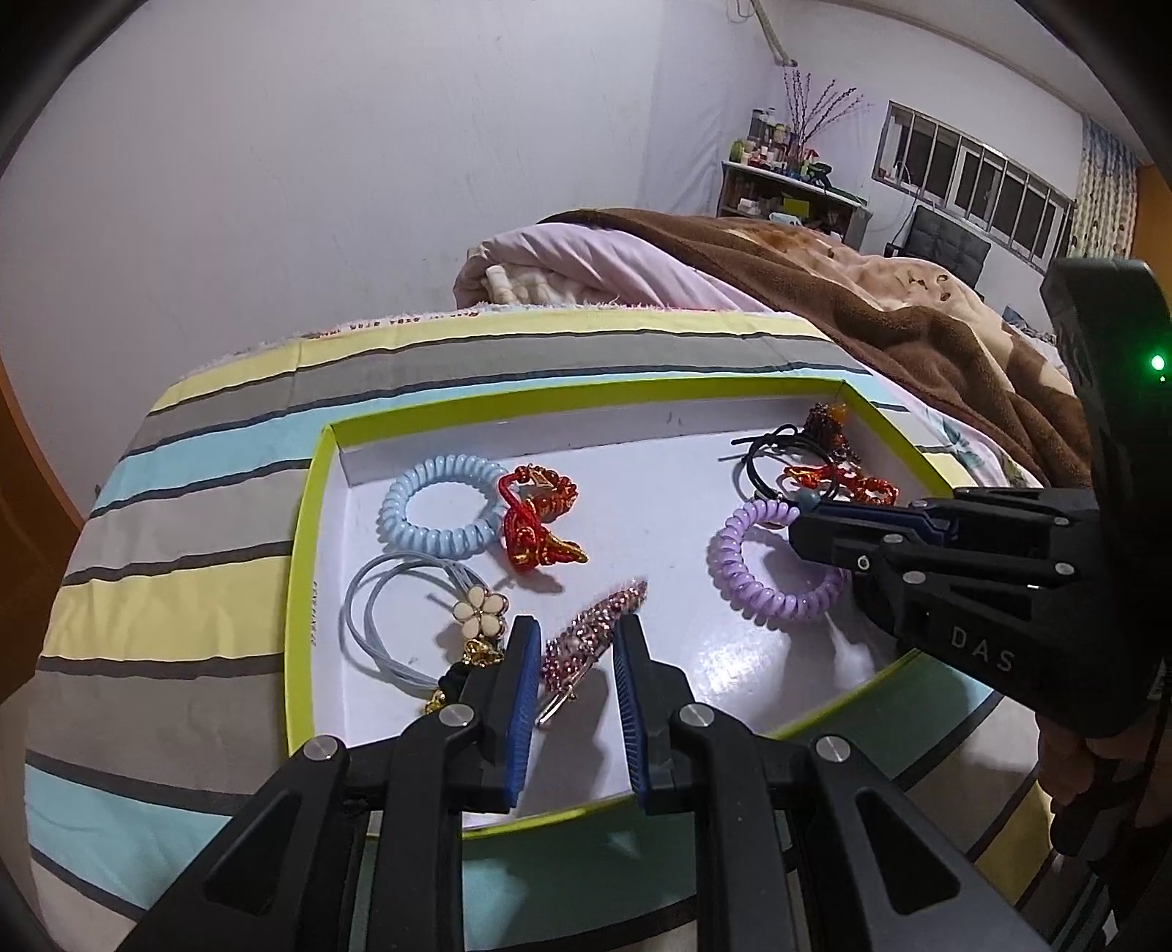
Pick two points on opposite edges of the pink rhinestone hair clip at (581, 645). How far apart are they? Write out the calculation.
Real size ~ 1.4 cm
Edges: (562, 631), (598, 658)
Size in pixels = sqrt((598 - 562)**2 + (658 - 631)**2) = 45 px
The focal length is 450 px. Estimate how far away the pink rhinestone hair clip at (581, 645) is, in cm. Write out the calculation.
Distance = focal length * real size / size in pixels = 450 * 1.4 / 45 = 14.0 cm
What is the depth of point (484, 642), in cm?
12.4
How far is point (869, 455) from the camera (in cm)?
22.2
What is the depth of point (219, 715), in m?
0.103
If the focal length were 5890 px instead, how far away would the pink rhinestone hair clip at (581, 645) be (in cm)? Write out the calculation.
Distance = focal length * real size / size in pixels = 5890 * 1.4 / 45 = 183.2 cm
